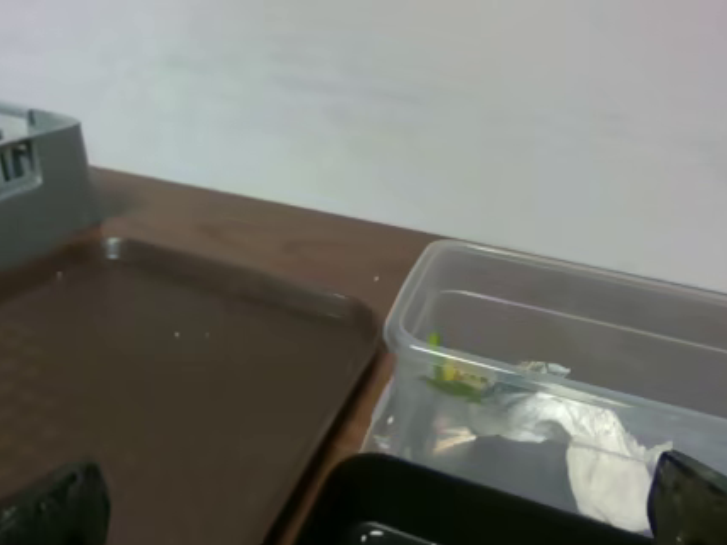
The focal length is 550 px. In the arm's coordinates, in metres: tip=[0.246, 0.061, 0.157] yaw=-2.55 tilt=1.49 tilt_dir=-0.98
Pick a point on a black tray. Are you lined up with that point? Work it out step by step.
Black tray: at (393, 508)
Where the gripper would land if lowered vertically: below the image
Error right in the image ≈ 0.024 m
Error up in the image ≈ 0.129 m
Image right, in the arm's axes = (cos(yaw), sin(yaw)) = (cos(-2.55), sin(-2.55)) = (-0.830, -0.558)
Image up, in the arm's axes = (-sin(yaw), cos(yaw)) = (0.558, -0.830)
Move = error right × image right + error up × image up = 0.024 × (-0.830, -0.558) + 0.129 × (0.558, -0.830) = (0.052, -0.120) m
New position = tip + move = (0.246, 0.061) + (0.052, -0.120) = (0.298, -0.059) m
Distance to move = √(0.052² + (-0.120)²) = 0.131 m
Lined up (within 0.02 m)? 0.131 ≥ 0.02, so no
